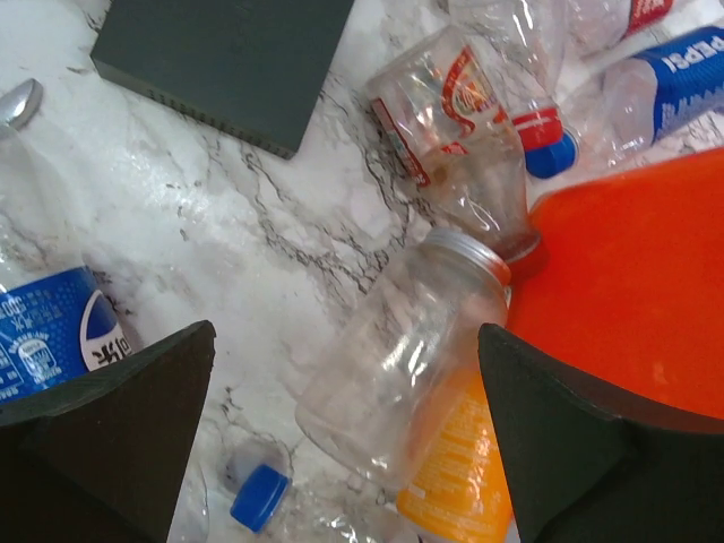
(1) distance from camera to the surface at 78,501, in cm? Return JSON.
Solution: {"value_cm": 7.9}
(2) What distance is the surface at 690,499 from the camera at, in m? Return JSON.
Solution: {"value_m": 0.057}
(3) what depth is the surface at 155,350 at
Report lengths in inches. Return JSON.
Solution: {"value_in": 4.5}
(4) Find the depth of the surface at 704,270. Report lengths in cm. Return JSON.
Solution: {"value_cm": 20.2}
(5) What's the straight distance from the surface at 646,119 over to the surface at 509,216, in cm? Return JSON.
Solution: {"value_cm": 14.1}
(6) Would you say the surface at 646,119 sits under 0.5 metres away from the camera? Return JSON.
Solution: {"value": true}
